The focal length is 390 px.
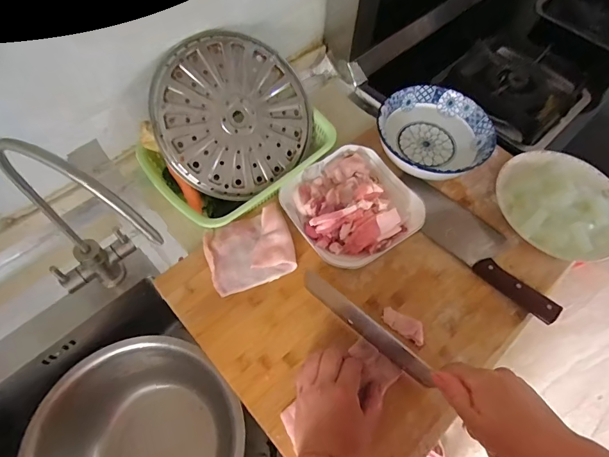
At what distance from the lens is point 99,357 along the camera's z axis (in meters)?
0.601

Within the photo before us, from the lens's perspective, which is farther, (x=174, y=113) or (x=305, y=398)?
(x=174, y=113)

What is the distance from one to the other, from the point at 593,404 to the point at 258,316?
1365mm

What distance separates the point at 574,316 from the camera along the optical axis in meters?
1.430

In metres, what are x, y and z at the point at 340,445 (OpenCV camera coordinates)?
(0.037, 0.228, 0.407)

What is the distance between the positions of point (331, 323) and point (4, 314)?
500mm

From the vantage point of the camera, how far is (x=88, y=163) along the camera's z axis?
23.83 inches

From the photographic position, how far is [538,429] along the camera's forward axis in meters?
0.337

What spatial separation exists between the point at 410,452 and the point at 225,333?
10.58 inches

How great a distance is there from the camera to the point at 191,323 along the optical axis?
0.519 m

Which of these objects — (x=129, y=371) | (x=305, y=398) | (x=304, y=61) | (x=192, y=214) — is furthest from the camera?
(x=304, y=61)

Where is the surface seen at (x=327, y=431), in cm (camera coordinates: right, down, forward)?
(2.5, 21.4, 41.1)

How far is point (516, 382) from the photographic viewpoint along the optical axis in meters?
0.363

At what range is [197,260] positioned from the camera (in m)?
0.584

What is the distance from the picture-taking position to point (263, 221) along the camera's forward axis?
58.6 centimetres

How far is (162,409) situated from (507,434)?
52.6 cm

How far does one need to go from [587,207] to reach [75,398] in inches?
32.12

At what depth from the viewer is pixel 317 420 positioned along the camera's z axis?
1.380 feet

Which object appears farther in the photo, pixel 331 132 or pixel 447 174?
pixel 331 132

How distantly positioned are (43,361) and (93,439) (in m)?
0.153

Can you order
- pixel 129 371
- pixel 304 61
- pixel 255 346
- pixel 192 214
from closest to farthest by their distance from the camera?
1. pixel 255 346
2. pixel 192 214
3. pixel 129 371
4. pixel 304 61

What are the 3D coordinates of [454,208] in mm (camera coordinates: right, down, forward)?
(240, -32, 623)

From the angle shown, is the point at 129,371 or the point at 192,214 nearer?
the point at 192,214
